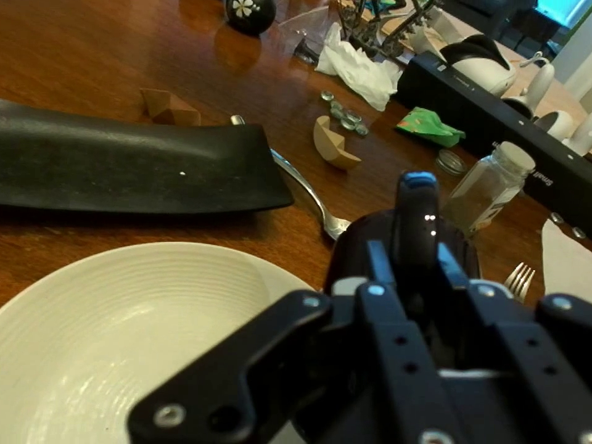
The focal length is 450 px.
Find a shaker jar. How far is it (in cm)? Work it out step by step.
Location: (490, 185)
Edges: (469, 171), (504, 204)
Apparent size = sqrt((504 - 469)^2 + (204 - 171)^2) = 48 px
Actual size: about 4.9 cm
Distance = focal length * actual size / apparent size = 450 * 4.9 / 48 = 45.9 cm
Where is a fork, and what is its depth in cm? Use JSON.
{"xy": [520, 278], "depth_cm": 48.1}
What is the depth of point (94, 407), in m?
0.222
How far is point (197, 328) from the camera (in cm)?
27.6
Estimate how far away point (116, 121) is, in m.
0.343
